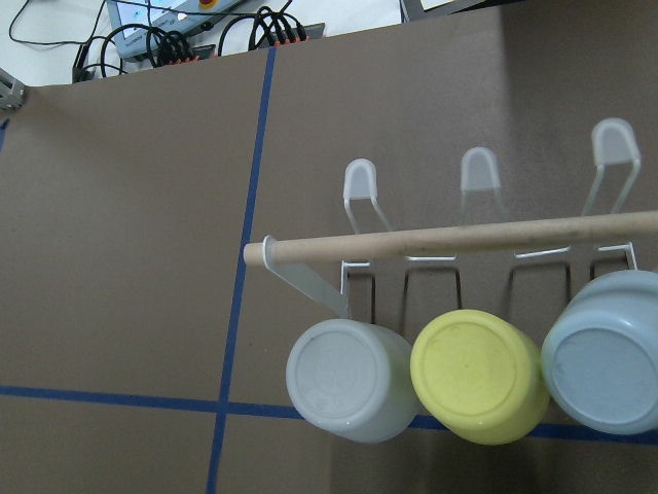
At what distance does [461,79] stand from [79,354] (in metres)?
0.48

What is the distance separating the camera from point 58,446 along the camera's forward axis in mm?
467

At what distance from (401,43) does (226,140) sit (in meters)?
0.21

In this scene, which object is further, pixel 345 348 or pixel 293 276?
pixel 293 276

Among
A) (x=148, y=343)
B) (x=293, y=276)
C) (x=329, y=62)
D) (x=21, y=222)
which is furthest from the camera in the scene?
(x=21, y=222)

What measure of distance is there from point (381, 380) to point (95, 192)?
0.47 m

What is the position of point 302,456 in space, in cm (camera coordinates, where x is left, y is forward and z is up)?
(2.3, 39.4, -17.5)

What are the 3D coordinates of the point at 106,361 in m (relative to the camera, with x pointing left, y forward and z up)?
(0.227, 0.482, -0.118)

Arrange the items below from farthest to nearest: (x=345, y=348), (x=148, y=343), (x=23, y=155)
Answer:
(x=23, y=155) → (x=148, y=343) → (x=345, y=348)

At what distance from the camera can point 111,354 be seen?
0.48 metres

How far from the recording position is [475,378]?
22.4 centimetres

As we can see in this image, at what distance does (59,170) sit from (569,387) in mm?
609

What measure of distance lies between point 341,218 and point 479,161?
0.676 feet

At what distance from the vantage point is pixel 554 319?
367mm

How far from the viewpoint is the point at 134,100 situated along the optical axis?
0.59 metres

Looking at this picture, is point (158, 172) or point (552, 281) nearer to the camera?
point (552, 281)

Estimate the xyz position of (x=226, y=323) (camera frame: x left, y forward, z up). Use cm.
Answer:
(9.9, 45.5, -7.5)

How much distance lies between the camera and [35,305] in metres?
0.54

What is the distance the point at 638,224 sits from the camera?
8.37 inches

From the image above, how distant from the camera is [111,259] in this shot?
1.719ft

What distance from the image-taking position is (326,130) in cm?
49.3

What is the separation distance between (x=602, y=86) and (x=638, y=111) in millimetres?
38

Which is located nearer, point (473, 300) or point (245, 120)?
point (473, 300)
